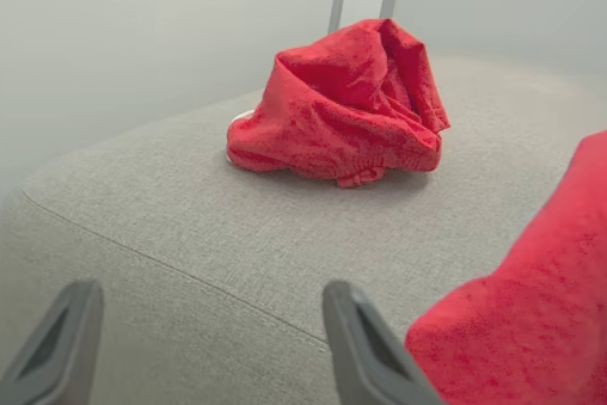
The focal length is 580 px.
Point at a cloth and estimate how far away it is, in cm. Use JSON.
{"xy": [345, 123], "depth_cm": 41.4}
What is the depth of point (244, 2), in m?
1.108
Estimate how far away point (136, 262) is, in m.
0.405
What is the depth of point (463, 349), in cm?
16.1
